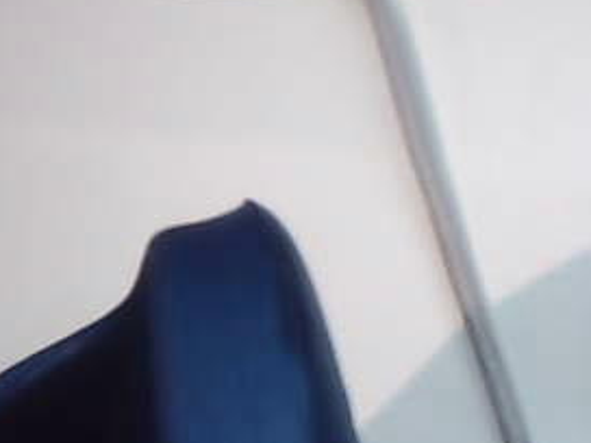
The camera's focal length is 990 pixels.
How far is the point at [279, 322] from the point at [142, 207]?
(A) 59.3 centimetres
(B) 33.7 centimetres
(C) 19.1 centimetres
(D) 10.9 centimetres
B

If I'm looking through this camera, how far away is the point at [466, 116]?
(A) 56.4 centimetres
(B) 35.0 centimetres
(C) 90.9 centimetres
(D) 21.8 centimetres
B

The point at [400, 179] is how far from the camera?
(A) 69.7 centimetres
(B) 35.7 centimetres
B

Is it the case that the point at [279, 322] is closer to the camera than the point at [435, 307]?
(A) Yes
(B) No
A

